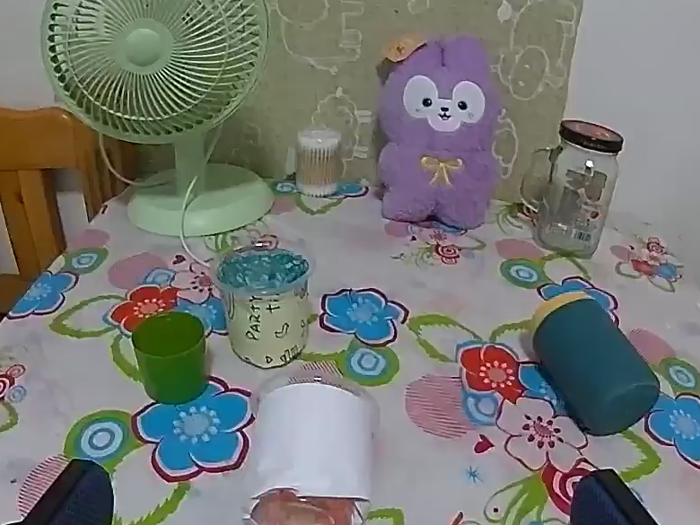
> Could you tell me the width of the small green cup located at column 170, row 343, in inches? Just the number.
1.9
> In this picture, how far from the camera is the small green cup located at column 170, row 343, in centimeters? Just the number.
38.6
